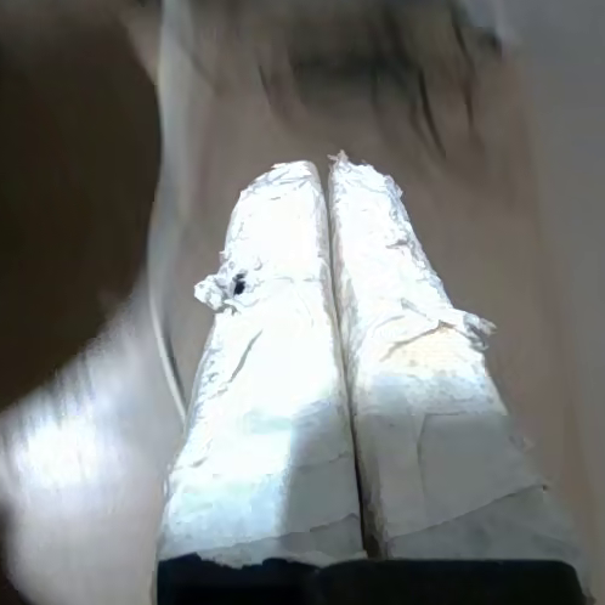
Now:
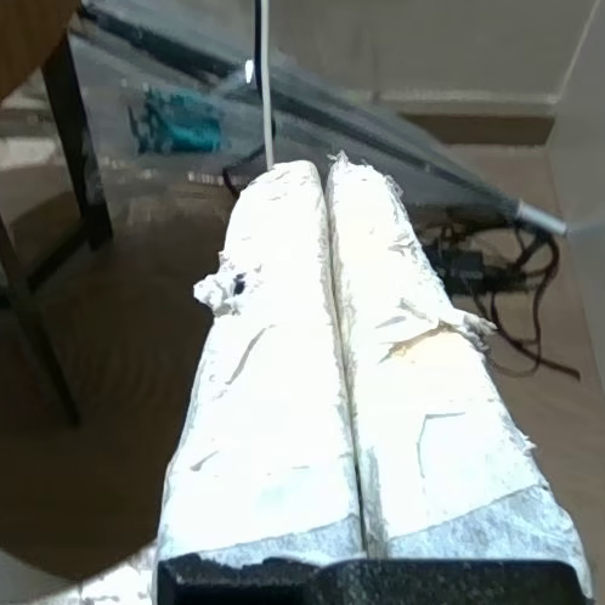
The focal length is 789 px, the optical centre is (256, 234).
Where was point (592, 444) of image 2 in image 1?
[524, 256]
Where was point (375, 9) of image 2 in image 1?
out of view
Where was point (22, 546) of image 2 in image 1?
out of view
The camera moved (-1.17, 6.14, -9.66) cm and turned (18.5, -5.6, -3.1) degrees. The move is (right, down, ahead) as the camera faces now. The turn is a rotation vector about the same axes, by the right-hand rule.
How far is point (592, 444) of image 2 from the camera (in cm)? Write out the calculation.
Match in image 1: (524, 256)
Lens distortion: small
Corrected for the turn = (524, 256) rotated by (-18.5, 5.6, 3.1) degrees = (627, 548)
Shift in y = 548 − 444 = 104 px
Pixels from centre = 548 − 234 = 314 px
Depth = (focal length × move down − pixels from centre × move ahead) / shift = (789 × 6.14 − 314 × (-9.66)) / 104 = (4844.46 − (-3033.24)) / 104 = 7877.7 / 104 = 75.7 cm
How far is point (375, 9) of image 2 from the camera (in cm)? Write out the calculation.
Match in image 1: out of view, so can't triangulate
Depth by eye ≈ 84.3 cm
